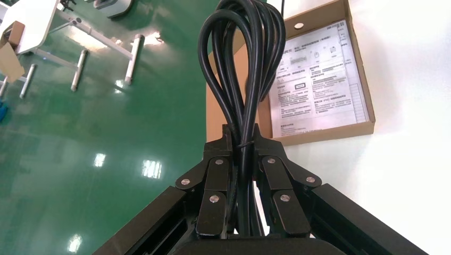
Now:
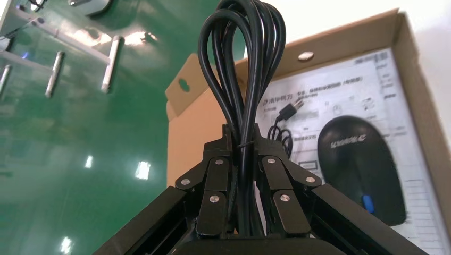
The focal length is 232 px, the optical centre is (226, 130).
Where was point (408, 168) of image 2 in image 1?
[351, 79]
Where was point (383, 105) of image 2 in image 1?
[340, 49]
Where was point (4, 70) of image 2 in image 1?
[30, 69]
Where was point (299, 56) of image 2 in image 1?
[295, 26]
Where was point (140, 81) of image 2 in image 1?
[159, 74]
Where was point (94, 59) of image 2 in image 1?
[117, 55]
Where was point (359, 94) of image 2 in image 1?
[328, 45]
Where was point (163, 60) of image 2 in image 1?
[180, 55]
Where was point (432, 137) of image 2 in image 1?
[359, 58]
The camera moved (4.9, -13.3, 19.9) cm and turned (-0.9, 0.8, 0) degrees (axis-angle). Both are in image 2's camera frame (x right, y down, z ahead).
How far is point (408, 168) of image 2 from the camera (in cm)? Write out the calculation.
Same point in image 1: (351, 79)
Lens distortion: small
Corrected for the turn = (351, 79) rotated by (0.9, -0.8, 0) degrees = (347, 76)
Shift in y = 76 − 168 = -92 px
Pixels from centre = 76 − 130 = -54 px
Depth = (focal length × move down − pixels from centre × move ahead) ÷ shift = (232 × (-13.3) − (-54) × 19.9) ÷ (-92) = (-3085.6 − (-1074.6)) ÷ (-92) = -2011 ÷ (-92) = 21.9 cm
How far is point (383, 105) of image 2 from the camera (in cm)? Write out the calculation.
Same point in image 1: (340, 49)
Lens distortion: small
Corrected for the turn = (340, 49) rotated by (0.9, -0.8, 0) degrees = (337, 45)
Shift in y = 45 − 105 = -60 px
Pixels from centre = 45 − 130 = -85 px
Depth = (focal length × move down − pixels from centre × move ahead) ÷ shift = (232 × (-13.3) − (-85) × 19.9) ÷ (-60) = (-3085.6 − (-1691.5)) ÷ (-60) = -1394.1 ÷ (-60) = 23.2 cm
